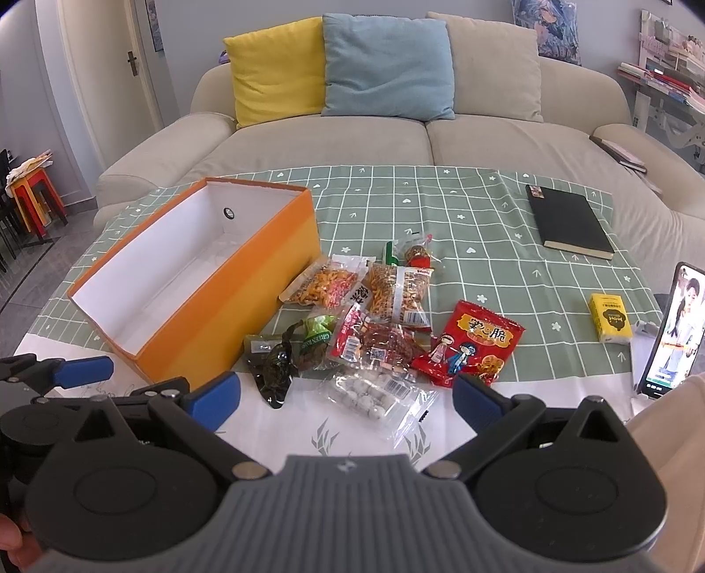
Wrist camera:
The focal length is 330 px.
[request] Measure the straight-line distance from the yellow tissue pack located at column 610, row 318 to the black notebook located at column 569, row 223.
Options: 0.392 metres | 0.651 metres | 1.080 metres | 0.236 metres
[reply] 0.236 metres
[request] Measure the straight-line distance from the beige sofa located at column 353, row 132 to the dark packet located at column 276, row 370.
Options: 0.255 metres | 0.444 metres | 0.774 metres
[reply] 0.774 metres
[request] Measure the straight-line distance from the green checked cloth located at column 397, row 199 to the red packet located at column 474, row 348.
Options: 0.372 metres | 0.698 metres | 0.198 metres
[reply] 0.372 metres
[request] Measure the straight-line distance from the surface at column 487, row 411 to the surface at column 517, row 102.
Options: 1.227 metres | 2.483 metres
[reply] 1.227 metres
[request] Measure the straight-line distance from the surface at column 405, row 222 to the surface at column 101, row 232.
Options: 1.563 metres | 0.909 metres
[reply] 0.909 metres
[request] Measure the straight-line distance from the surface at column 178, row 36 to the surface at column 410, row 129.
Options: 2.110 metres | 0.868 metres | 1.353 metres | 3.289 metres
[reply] 1.353 metres
